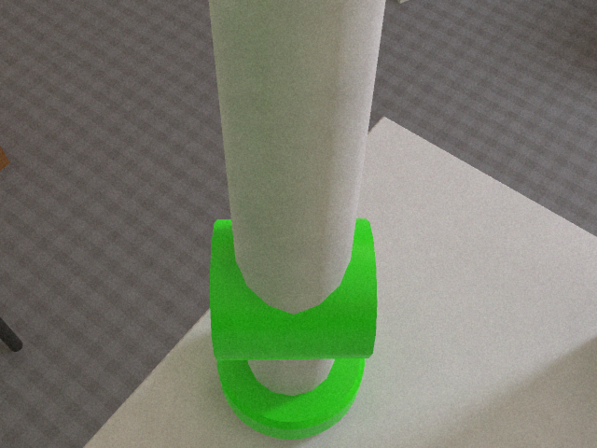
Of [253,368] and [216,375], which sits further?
[216,375]

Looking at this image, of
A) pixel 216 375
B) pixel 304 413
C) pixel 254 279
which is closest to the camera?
pixel 254 279

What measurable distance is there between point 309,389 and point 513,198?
0.874 feet

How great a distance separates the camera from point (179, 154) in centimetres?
179.3

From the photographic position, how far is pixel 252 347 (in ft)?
1.229

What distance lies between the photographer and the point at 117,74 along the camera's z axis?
1938 mm

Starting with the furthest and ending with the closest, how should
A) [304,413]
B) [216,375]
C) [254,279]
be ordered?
1. [216,375]
2. [304,413]
3. [254,279]

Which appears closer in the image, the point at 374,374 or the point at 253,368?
the point at 253,368

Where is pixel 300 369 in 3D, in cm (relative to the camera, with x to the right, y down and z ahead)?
(0.1, 9.2, 43.2)

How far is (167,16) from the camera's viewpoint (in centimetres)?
206.5

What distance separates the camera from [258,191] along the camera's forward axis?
0.948ft

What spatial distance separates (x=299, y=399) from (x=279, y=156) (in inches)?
10.02

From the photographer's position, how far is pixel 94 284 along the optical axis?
1.592 m

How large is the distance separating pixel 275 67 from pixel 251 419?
0.306 meters

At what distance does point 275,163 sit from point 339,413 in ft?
0.851

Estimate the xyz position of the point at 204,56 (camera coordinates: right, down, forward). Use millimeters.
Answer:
(-272, -486, 1980)

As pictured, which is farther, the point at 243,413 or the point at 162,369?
the point at 162,369

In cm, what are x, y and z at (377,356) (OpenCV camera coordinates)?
(6.1, 10.2, 52.8)

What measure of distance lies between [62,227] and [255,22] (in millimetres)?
1559

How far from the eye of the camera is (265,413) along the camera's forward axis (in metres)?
0.468

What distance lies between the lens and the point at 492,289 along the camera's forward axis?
1.836 ft

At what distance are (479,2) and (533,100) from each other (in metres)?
0.412

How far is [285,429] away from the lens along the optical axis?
468 millimetres
